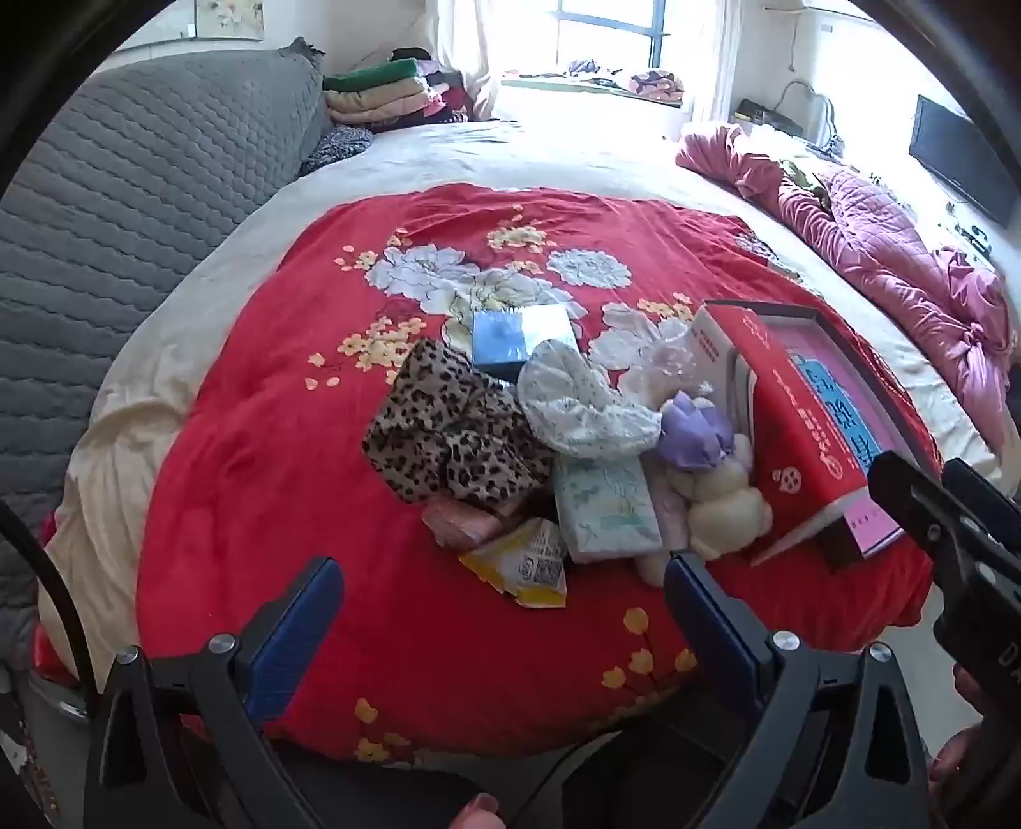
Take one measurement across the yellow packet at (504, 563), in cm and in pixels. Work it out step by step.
Actual span: about 5.8 cm
Opposite edges: (464, 564), (563, 562)
Apparent span = sqrt((563 - 464)^2 + (564 - 562)^2) = 99 px
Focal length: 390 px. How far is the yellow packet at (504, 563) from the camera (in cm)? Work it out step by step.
Distance from the camera = focal length * actual span / apparent span = 390 * 5.8 / 99 = 22.8 cm
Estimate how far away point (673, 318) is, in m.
0.393
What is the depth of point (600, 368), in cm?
33.4
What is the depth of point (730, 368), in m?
0.238
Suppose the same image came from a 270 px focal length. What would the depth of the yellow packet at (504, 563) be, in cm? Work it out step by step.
Distance from the camera = focal length * actual span / apparent span = 270 * 5.8 / 99 = 15.8 cm
